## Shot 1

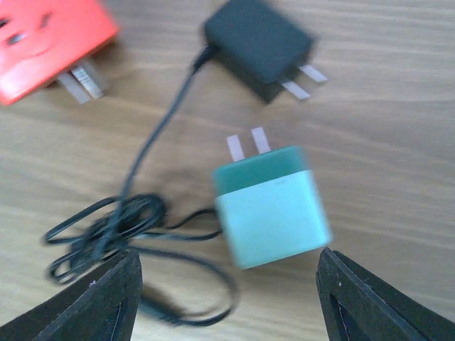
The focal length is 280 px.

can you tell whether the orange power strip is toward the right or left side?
left
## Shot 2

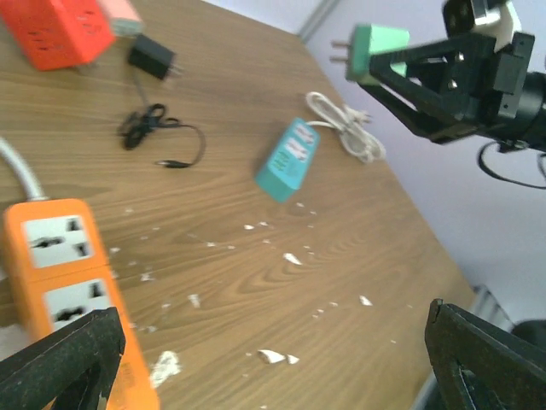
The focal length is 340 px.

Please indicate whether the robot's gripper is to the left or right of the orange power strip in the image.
right
